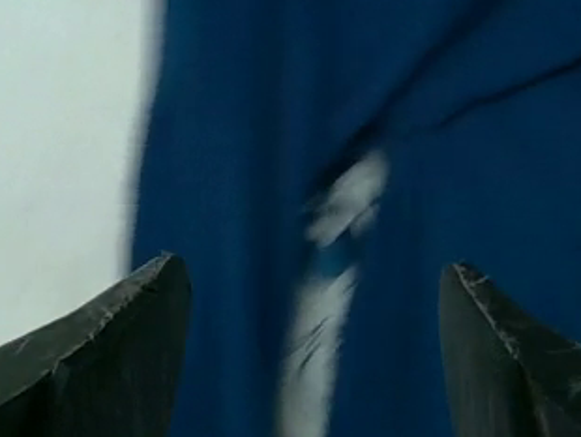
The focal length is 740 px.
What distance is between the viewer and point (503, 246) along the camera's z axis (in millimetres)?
276

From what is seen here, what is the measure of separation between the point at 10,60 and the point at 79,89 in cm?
3.9

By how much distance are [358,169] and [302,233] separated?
0.034 metres

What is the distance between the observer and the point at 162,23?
0.316 m

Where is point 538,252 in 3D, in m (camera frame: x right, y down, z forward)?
(0.094, 0.013, 0.273)

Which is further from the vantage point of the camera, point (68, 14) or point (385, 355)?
point (68, 14)

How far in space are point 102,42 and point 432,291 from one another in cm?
18.3

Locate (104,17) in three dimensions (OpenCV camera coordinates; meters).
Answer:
(-0.083, -0.090, 0.332)

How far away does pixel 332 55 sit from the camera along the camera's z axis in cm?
28.3

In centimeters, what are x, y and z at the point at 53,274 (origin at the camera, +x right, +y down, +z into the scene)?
(-10.8, 2.6, 34.6)

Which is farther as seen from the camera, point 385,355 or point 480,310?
point 385,355

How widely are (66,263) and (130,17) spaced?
0.115 metres

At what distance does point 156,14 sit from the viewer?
0.323 m

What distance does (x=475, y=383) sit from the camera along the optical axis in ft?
0.346

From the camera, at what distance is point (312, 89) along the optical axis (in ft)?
0.930

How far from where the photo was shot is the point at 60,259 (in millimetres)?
344

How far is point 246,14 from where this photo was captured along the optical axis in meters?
0.287

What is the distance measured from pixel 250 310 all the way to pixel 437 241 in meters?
0.079

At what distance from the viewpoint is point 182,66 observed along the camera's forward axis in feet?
0.975

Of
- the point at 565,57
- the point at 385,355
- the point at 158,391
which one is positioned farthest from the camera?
the point at 385,355

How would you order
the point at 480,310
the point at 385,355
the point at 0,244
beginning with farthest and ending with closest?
the point at 0,244 > the point at 385,355 > the point at 480,310

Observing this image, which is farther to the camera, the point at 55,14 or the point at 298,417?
the point at 55,14

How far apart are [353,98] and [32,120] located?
0.156 metres
